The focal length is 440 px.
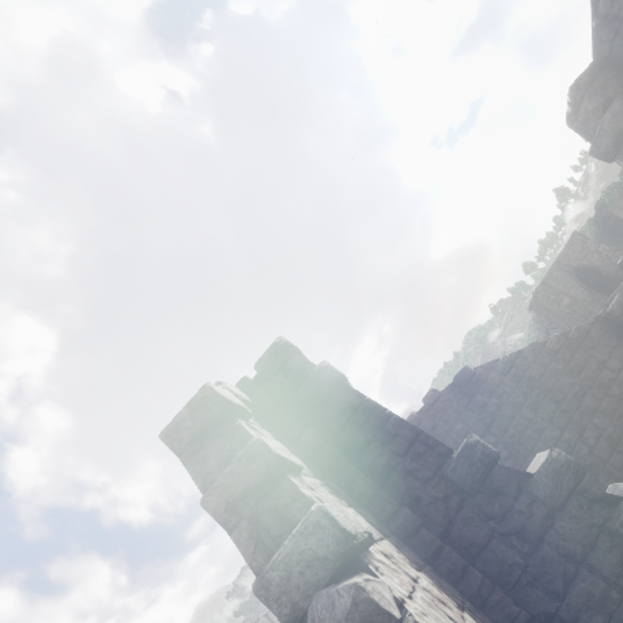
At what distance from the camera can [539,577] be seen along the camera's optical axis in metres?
5.03

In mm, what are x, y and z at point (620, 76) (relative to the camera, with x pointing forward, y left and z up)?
(7318, -5704, 4326)

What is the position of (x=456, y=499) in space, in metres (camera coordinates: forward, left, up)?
(5.62, -1.92, -2.46)

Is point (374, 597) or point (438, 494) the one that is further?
point (438, 494)

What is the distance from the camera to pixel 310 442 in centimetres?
620

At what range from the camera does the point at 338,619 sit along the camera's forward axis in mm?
2714

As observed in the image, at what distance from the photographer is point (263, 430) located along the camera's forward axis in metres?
5.40

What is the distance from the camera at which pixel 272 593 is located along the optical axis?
3.22 m

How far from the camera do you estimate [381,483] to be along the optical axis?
5994mm

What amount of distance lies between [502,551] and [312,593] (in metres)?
3.30

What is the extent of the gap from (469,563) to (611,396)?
11.4 meters

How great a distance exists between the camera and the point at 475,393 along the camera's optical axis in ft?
48.2

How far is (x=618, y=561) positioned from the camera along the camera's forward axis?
15.9 feet

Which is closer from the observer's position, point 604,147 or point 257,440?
point 257,440

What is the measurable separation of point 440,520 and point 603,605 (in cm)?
195

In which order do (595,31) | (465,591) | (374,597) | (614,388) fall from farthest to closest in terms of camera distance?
(614,388), (595,31), (465,591), (374,597)

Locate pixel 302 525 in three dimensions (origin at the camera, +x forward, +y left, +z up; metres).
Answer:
(3.33, 0.05, -1.59)

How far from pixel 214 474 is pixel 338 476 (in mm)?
2163

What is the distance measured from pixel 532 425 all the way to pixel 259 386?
35.9ft

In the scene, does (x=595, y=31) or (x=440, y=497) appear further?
(x=595, y=31)

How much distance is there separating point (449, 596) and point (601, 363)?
12.8 m

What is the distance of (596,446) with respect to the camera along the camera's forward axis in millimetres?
12974

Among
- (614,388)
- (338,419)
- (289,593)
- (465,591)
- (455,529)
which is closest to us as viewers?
(289,593)
